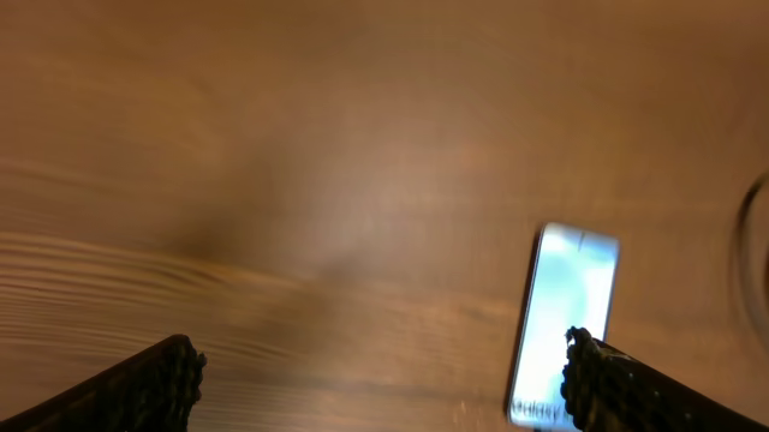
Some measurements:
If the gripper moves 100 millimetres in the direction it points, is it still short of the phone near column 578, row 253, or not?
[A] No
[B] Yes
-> B
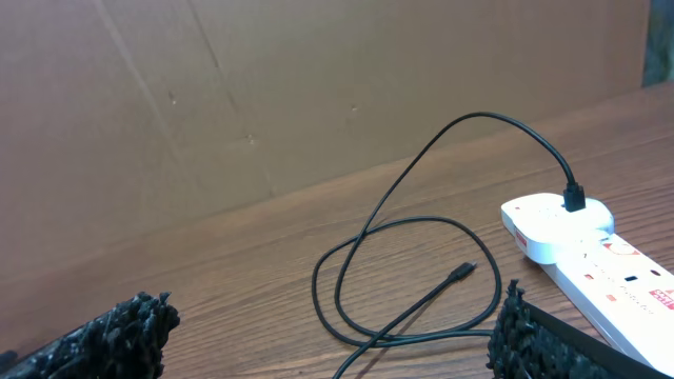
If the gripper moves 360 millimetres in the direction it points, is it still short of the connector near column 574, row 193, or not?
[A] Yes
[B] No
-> B
